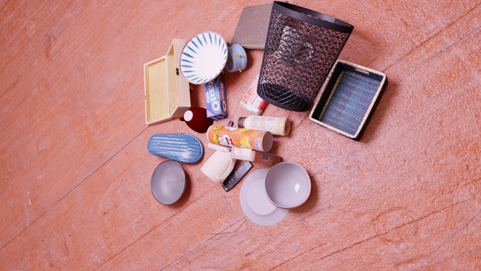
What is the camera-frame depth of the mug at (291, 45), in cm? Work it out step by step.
Edges: (279, 41), (313, 53)
Physical span across the view ≈ 11.0 cm
Span in the image = √((313 − 279)² + (53 − 41)²) = 36 px
Focal length ≈ 340 px
Distance = focal length × physical span / span in the image = 340 × 11.0 / 36 = 103.9 cm
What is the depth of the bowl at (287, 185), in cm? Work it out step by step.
Edges: (287, 162), (287, 208)
Physical span across the view ≈ 13.4 cm
Span in the image = 208 − 162 = 46 px
Distance = focal length × physical span / span in the image = 340 × 13.4 / 46 = 99.0 cm
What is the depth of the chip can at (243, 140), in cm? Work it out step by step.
Edges: (206, 133), (272, 142)
Physical span across the view ≈ 20.6 cm
Span in the image = √((272 − 206)² + (142 − 133)²) = 67 px
Distance = focal length × physical span / span in the image = 340 × 20.6 / 67 = 104.5 cm
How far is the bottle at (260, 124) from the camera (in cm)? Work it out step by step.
Edges: (237, 122), (290, 126)
Physical span across the view ≈ 16.4 cm
Span in the image = √((290 − 237)² + (126 − 122)²) = 53 px
Distance = focal length × physical span / span in the image = 340 × 16.4 / 53 = 105.2 cm
